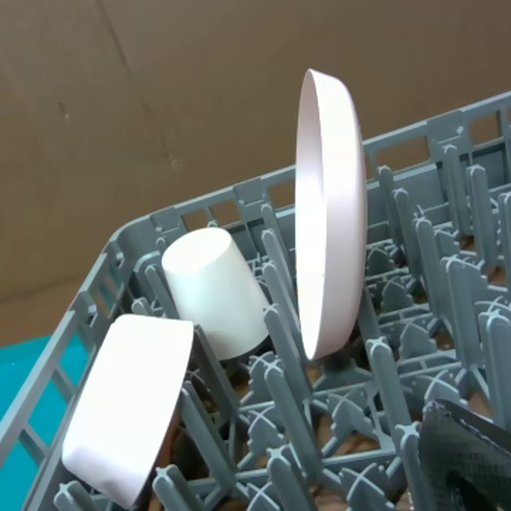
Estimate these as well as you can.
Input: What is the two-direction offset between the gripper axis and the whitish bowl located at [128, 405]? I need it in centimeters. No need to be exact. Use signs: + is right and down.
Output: -4, 10
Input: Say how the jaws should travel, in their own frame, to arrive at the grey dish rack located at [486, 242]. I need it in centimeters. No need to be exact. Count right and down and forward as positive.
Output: 22, 7, 26
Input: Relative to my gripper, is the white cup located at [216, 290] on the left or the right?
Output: right
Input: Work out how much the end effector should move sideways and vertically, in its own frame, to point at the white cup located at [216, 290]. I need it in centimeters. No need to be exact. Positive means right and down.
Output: 1, 9
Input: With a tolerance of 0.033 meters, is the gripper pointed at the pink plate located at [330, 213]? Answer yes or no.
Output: No.
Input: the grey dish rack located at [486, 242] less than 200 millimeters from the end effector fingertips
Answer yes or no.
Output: No.
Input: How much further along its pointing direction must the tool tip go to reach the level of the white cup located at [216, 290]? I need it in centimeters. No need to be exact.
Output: 22
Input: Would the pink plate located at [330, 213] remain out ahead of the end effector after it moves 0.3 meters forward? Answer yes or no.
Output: No.
